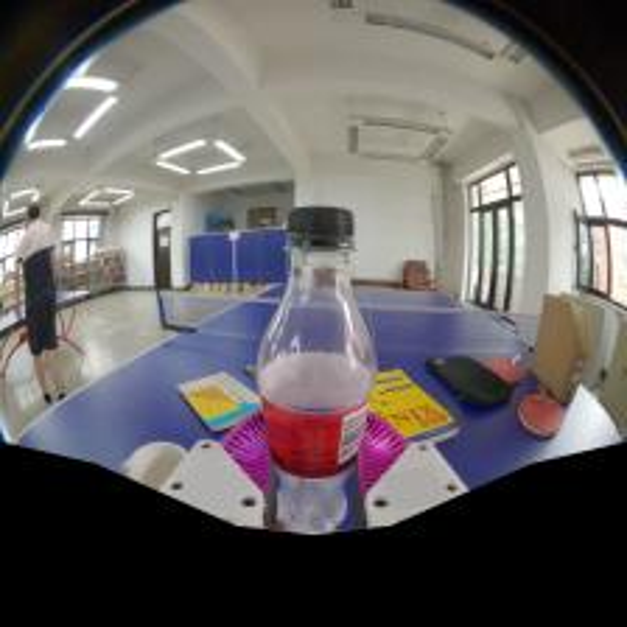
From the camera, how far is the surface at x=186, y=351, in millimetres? 729 mm
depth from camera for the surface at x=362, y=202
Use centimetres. 560.8 cm
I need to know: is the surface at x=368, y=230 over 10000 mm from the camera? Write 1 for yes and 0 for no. 0
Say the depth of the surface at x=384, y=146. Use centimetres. 448.3 cm
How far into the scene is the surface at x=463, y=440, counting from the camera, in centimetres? 33.9 cm
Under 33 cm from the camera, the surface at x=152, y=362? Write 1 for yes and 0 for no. 0
